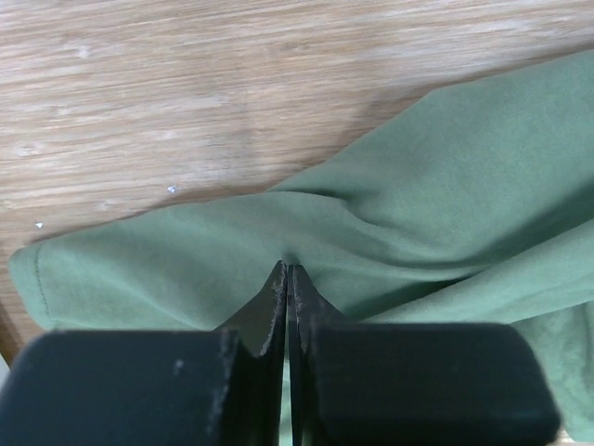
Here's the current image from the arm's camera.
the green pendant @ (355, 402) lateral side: Not found
